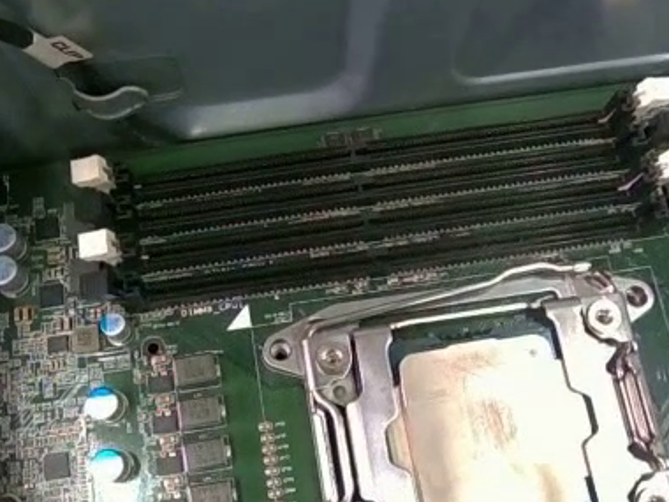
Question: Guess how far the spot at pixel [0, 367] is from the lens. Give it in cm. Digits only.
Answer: 17.2

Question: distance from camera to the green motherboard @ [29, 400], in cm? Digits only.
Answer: 17.0

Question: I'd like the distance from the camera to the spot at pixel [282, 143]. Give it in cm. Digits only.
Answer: 19.6

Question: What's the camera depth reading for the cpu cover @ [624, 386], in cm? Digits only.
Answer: 17.3

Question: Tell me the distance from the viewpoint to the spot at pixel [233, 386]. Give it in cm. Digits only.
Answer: 17.4

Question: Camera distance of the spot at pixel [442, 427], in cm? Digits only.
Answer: 16.5

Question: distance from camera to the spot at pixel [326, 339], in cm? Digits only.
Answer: 17.5

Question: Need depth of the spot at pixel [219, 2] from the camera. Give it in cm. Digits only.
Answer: 15.4

